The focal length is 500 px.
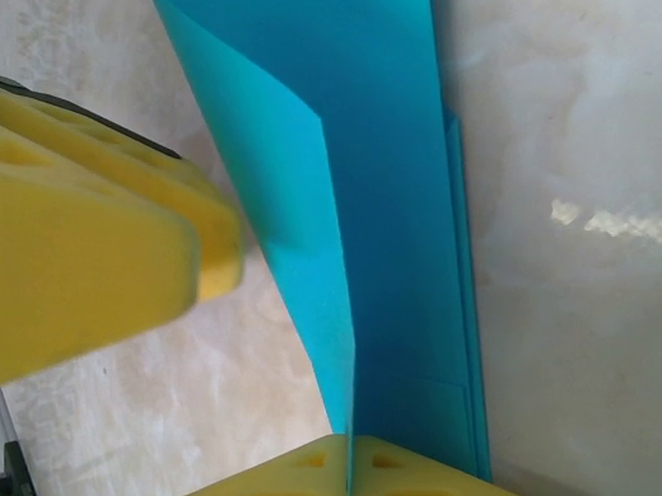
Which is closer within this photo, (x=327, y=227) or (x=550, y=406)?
(x=550, y=406)

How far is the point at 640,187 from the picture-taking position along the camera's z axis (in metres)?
0.060

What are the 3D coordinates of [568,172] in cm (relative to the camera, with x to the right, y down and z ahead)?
(3.2, -1.0, 6.7)

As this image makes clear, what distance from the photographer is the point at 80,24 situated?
0.832 feet

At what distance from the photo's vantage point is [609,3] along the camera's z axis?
6.4 centimetres

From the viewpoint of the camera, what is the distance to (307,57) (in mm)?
94

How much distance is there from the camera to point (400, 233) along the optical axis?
8.3 centimetres

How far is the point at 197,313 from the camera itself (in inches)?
6.03

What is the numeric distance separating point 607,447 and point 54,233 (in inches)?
2.95

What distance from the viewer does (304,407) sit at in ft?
0.368

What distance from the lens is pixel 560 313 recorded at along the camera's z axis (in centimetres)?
6.7

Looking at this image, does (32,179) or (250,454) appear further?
(250,454)

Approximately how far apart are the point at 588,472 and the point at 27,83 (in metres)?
0.412

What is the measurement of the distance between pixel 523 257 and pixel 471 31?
0.121ft

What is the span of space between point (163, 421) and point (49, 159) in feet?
0.416

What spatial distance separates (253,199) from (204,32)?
0.036m

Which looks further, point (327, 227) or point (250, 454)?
point (250, 454)

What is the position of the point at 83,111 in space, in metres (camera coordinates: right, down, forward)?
(-0.058, -0.032, 0.119)

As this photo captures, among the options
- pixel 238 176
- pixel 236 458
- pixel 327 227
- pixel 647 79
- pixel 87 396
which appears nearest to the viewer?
pixel 647 79

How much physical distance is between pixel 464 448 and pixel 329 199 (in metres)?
0.047

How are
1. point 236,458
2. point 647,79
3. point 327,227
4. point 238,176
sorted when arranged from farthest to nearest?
point 236,458
point 238,176
point 327,227
point 647,79

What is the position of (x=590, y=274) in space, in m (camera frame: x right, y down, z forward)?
(0.034, 0.003, 0.065)

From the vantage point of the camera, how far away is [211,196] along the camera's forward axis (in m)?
0.097
